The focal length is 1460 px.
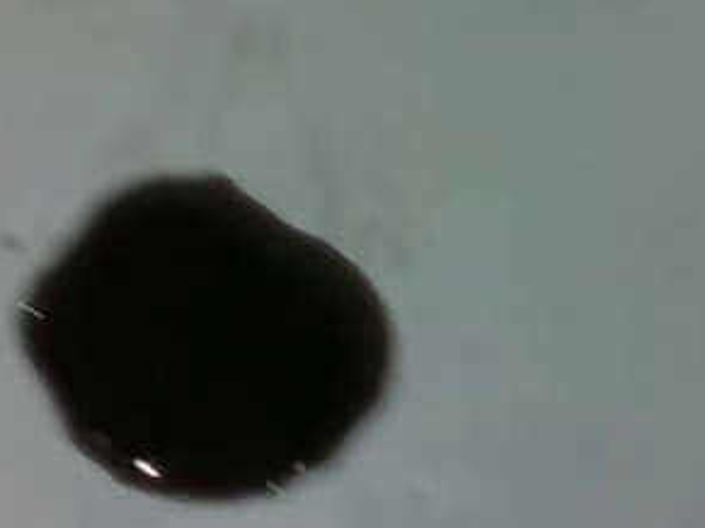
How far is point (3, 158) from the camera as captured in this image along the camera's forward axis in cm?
20.9

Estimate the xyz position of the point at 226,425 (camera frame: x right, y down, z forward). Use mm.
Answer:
(-17, 22, 201)

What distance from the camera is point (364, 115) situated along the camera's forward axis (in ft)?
0.678

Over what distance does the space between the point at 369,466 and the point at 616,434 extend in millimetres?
34

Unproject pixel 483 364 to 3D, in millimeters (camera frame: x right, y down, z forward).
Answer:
(18, 14, 200)

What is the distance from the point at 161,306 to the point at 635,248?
66 millimetres

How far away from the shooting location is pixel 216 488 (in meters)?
0.199

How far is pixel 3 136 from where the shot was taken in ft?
0.687

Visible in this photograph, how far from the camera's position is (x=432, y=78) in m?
0.207

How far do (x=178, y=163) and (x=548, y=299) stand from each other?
0.181 feet

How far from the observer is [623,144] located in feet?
0.668

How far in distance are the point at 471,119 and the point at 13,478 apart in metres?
0.079

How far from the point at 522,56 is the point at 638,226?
0.096ft

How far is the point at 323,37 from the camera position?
0.686ft

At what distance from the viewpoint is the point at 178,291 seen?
0.204m

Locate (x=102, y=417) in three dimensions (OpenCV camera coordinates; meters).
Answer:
(-0.034, 0.021, 0.202)

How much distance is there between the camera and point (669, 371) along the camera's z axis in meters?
0.198
